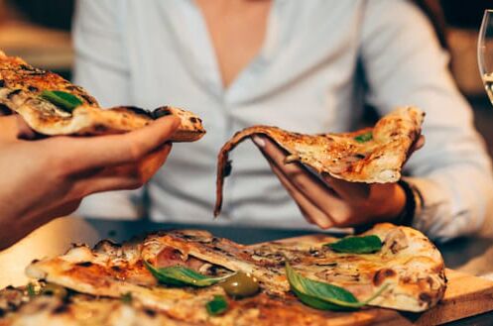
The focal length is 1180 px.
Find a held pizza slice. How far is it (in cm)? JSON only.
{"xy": [339, 149], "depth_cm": 90.4}
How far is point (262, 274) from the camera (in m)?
0.830
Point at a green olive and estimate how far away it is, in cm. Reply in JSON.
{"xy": [240, 284], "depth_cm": 79.1}
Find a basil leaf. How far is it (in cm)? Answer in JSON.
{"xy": [323, 292], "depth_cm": 78.9}
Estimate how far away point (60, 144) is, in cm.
77.4
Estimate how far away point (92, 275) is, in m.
0.787
